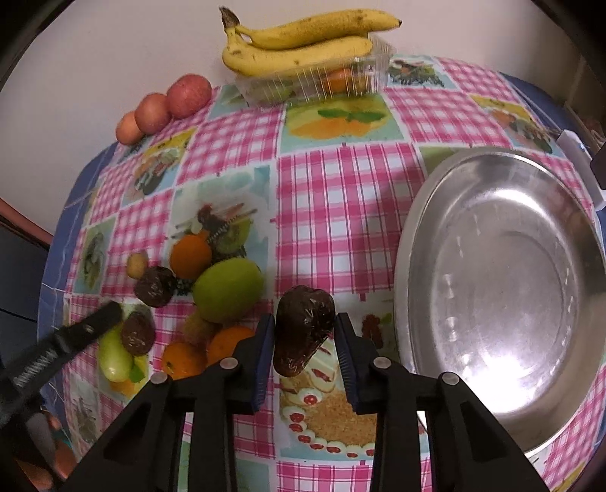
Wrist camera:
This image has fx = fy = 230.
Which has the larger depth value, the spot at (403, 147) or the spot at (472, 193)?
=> My answer is the spot at (403, 147).
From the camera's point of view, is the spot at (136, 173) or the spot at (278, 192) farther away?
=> That's the spot at (136, 173).
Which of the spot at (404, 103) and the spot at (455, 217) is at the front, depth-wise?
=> The spot at (455, 217).
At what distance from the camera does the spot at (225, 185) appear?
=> Roughly 0.204 m.
